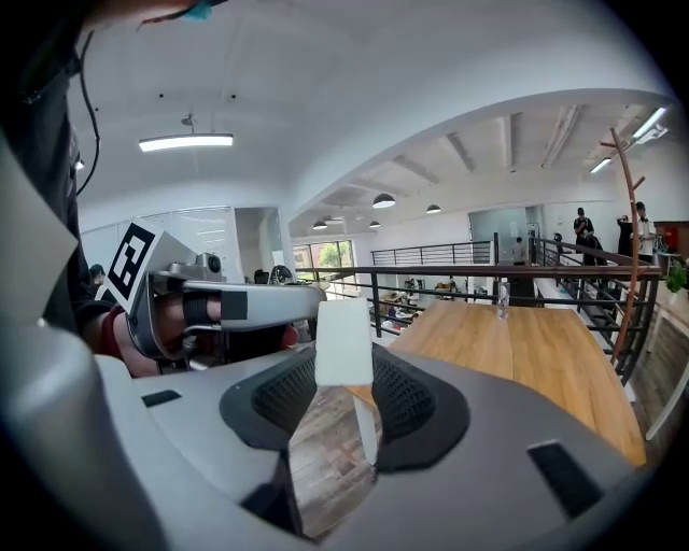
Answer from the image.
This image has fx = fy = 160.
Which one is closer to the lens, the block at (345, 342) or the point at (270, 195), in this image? the block at (345, 342)
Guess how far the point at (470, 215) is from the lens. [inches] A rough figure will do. about 198 in
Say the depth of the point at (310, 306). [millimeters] about 112 mm
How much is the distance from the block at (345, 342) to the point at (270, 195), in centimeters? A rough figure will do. about 338 cm
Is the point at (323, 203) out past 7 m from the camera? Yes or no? no
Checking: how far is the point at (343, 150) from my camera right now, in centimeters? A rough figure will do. about 168 cm
